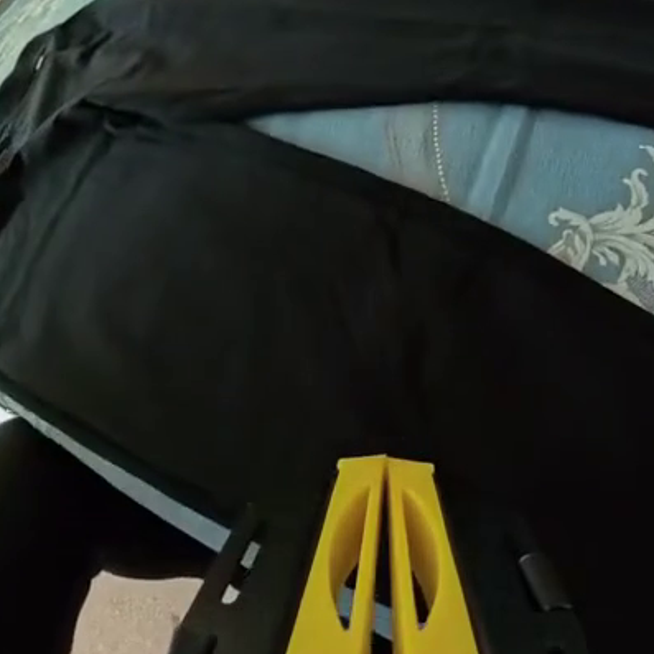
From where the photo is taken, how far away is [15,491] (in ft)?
1.23

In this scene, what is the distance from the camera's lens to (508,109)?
33.8 cm

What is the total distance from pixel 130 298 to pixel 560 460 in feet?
1.15

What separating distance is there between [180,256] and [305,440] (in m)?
0.19

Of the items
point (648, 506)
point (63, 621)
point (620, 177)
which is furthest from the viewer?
point (63, 621)

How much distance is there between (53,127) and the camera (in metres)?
0.52

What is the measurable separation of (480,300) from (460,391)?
0.06m

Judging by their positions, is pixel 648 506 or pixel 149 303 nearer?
pixel 648 506

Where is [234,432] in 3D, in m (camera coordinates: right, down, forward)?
(-0.064, 0.069, 0.309)

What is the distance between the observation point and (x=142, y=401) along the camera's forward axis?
34.5 centimetres

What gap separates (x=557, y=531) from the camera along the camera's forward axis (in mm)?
220

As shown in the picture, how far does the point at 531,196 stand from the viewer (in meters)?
0.30

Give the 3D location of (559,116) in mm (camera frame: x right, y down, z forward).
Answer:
(168, -174, 323)

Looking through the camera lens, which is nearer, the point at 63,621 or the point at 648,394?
the point at 648,394

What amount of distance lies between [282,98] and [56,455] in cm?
38.5

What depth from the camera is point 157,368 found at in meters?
0.35

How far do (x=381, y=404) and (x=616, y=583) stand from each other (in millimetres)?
180

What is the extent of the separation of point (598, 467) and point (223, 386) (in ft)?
0.83

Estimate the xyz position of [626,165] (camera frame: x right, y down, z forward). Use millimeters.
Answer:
(207, -132, 292)

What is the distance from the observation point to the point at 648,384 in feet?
0.76

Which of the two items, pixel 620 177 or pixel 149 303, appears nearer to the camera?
pixel 620 177

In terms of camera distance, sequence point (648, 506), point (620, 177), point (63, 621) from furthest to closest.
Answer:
point (63, 621) > point (620, 177) > point (648, 506)

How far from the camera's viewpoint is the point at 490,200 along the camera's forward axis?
314 mm
